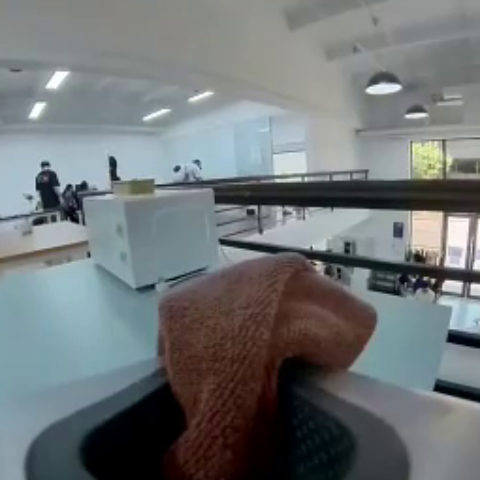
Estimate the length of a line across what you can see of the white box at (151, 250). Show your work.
Physical size ≈ 24.7 cm
Endpoints: (148, 195), (154, 284)
Size in pixels = sqrt((154 - 148)^2 + (284 - 195)^2) = 89 px
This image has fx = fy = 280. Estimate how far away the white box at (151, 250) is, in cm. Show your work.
Depth = focal length * physical size / size in pixels = 280 * 24.7 / 89 = 77.7 cm
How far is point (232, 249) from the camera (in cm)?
113.3
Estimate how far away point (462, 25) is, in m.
3.262
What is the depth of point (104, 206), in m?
0.820
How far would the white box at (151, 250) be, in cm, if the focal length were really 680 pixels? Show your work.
Depth = focal length * physical size / size in pixels = 680 * 24.7 / 89 = 188.7 cm
